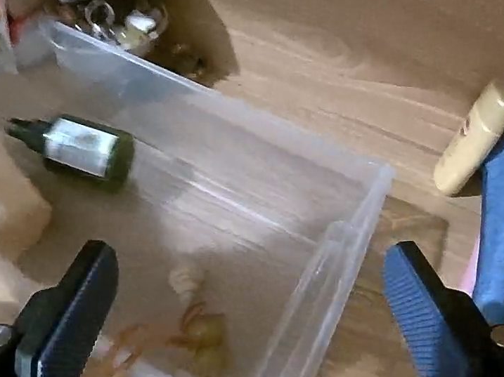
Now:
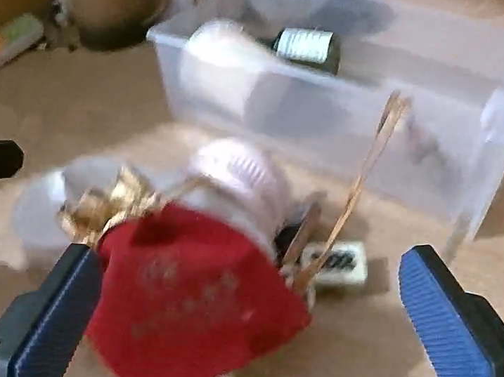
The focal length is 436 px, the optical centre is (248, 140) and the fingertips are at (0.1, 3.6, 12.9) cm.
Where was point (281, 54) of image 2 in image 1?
[50, 159]
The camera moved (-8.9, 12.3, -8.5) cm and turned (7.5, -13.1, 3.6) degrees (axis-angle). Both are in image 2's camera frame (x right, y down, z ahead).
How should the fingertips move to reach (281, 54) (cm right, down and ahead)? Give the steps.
Same point in image 1: (50, 159)
Lens distortion: significant, but it mostly cancels in the depth
Without the rotation = (50, 159) rotated by (-7.5, 13.1, -3.6) degrees = (162, 222)
Parallax in y = 222 - 54 = 168 px
Pixels from centre = 222 - 140 = 82 px
Depth = (focal length * move down - pixels from centre * move ahead) / parallax = (436 * 12.3 - 82 * (-8.5)) / 168 = (5362.8 - (-697)) / 168 = 6059.8 / 168 = 36.1 cm
Right of the camera = (x - centre x) * depth / focal length = (281 - 248) * 36.1 / 436 = 2.7 cm
Down from the camera = (y - centre y) * depth / focal length = (54 - 140) * 36.1 / 436 = -7.1 cm
Offset = (right, down, depth) - fingertips = (2.7, -7.1, 36.1) - (0.1, 3.6, 12.9) = (2.6, -10.7, 23.2) cm
Between the fingers? no
